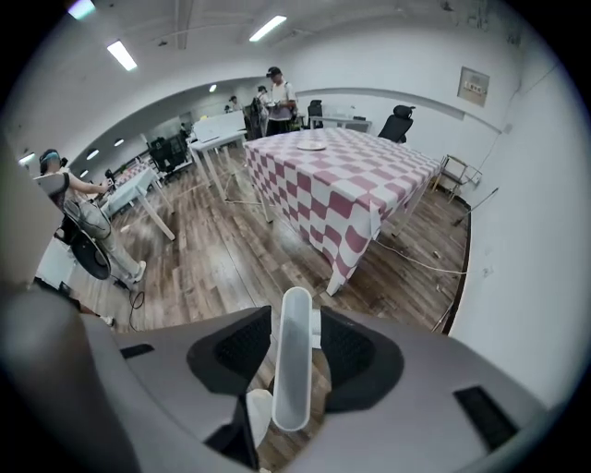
Query: From the camera's point of view, is pixel (x=233, y=214) more than 1m away? (yes/no)
Result: Yes
Query: Give an estimate of the distance between pixel (x=233, y=214) and pixel (x=258, y=247). Use m.
Result: 0.6
Query: Is pixel (x=343, y=127) more distant from the camera than 1.3m? (yes/no)
Result: Yes
